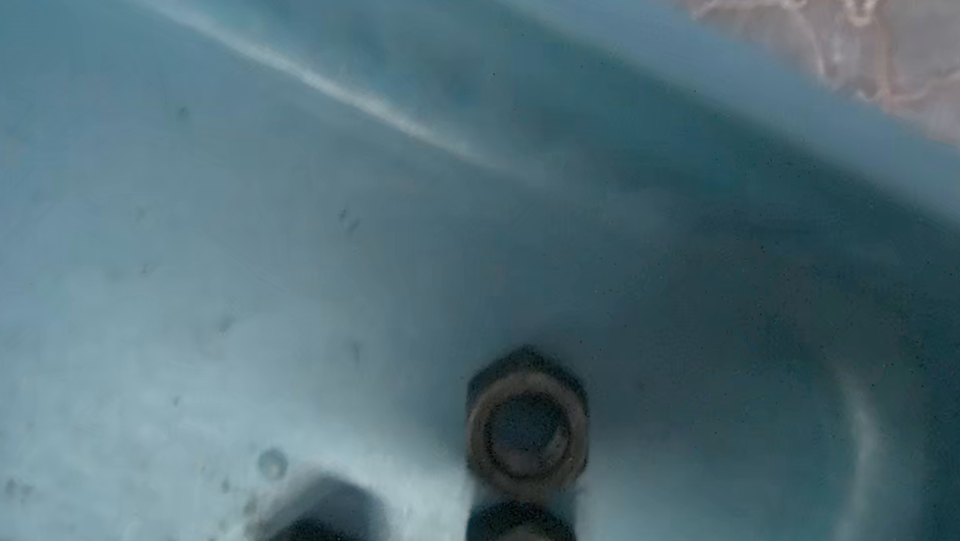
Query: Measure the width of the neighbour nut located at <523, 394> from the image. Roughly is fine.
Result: 20 mm
